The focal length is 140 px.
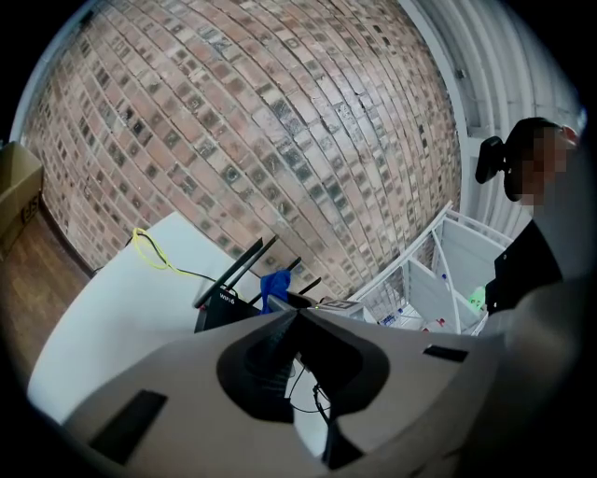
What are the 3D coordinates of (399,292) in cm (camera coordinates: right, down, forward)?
(99.9, 54.7, 115.8)

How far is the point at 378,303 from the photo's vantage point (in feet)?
3.62

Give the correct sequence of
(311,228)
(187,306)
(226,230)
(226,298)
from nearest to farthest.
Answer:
(187,306) → (226,298) → (226,230) → (311,228)

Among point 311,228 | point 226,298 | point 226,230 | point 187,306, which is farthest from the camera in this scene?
point 311,228

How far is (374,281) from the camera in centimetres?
79.6

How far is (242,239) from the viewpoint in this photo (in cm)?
50.3

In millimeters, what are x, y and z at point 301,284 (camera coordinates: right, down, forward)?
(19, 240, 694)

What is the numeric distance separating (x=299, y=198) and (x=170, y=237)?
427 mm

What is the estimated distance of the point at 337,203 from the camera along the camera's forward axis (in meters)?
0.55

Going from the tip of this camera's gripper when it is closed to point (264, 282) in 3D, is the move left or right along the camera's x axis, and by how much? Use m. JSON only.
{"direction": "left", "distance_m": 0.092}

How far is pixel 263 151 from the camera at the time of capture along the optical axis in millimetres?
396

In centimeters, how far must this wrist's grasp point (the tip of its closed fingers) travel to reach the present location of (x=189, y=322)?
27.6

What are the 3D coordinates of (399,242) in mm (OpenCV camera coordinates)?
(653, 33, 791)

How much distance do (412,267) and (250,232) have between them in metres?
1.03

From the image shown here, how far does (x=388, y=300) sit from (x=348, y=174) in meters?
1.26

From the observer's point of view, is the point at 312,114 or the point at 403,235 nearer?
the point at 312,114

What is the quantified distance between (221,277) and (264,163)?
0.36 meters

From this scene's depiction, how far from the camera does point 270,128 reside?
0.37 meters

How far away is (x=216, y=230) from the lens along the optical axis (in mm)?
461

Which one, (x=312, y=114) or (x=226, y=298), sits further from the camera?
(x=312, y=114)

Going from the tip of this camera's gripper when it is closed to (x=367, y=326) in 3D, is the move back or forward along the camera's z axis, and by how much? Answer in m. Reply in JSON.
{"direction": "back", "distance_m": 0.039}

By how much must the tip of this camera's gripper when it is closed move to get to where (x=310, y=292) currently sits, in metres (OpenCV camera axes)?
(0.059, 0.252, 0.632)

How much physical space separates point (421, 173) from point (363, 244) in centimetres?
54.3

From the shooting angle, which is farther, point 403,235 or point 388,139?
point 403,235

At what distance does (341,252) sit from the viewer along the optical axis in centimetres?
67.4

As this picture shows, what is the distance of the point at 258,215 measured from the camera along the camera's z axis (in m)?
0.48

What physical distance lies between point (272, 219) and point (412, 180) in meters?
0.76
